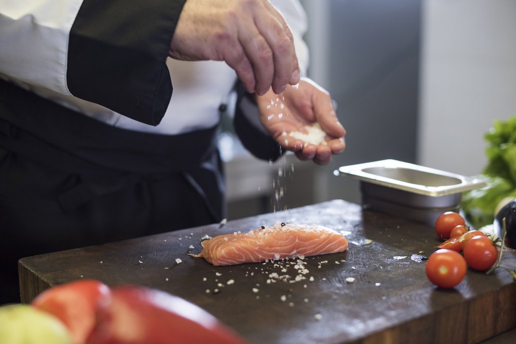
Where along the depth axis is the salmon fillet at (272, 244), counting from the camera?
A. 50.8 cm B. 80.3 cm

B

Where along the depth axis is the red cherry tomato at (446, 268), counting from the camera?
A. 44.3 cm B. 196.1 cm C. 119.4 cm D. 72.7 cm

D

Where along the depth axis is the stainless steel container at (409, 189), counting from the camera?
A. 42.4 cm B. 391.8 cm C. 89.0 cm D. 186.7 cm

C

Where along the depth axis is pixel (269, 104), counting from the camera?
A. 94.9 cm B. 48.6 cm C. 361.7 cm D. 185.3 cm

A

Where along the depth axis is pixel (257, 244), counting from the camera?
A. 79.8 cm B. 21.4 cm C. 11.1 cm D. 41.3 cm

A

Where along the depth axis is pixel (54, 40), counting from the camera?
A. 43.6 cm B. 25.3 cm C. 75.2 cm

C

